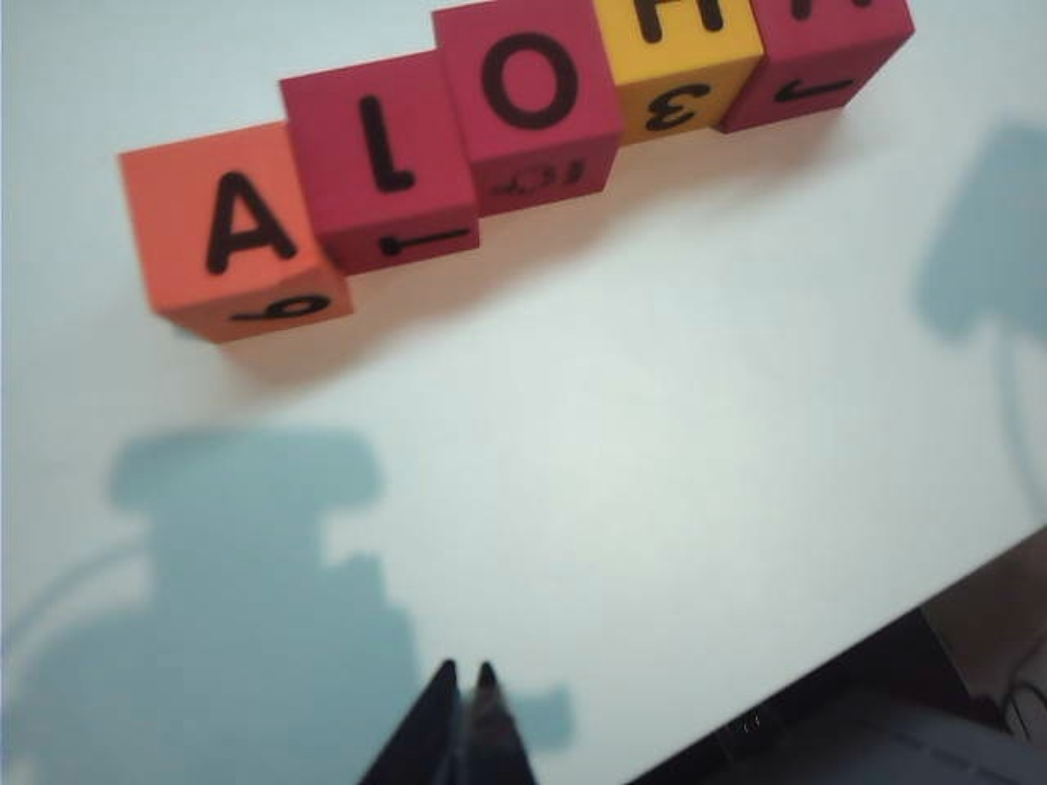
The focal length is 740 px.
Would cropping away the right half of the photo leave the pink-red block @ (826, 48) in it?
=> No.
For a viewer looking at a mirror reflection of this photo, which item sits on the left-hand side, the pink-red block @ (826, 48) or the orange block @ (234, 262)?
=> The pink-red block.
With the origin at the pink block @ (525, 64) and x increasing to the left in the image, is the orange block @ (234, 262)'s x coordinate negative or positive?
=> Positive.
Treating the image as a 2D array with row 0 at the bottom, is the orange block @ (234, 262) in a lower-numbered row than the pink-red block @ (826, 48)?
=> Yes.
